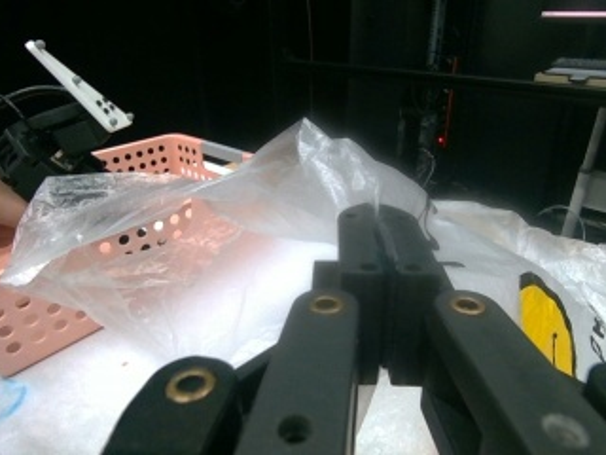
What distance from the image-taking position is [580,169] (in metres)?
1.380

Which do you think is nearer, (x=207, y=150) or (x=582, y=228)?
(x=207, y=150)

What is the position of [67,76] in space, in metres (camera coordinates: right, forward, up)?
(-0.169, 0.311, 0.108)

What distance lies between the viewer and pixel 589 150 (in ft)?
4.364

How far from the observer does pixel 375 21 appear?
144.2cm

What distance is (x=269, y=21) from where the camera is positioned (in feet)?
4.177

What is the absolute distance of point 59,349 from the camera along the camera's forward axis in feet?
1.068

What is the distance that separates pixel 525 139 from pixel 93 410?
1742 mm

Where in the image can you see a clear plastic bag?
[224, 218]

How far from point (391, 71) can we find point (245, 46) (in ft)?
1.665

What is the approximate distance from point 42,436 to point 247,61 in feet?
4.191

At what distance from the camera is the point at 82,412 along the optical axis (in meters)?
0.276

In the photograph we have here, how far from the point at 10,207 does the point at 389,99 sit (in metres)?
1.551

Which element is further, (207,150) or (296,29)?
(296,29)

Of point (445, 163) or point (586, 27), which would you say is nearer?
point (586, 27)

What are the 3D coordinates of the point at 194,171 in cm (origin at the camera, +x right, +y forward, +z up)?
(-13.9, 54.8, 7.2)

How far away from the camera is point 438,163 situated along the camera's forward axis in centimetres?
198.5

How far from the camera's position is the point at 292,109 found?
4.728 ft
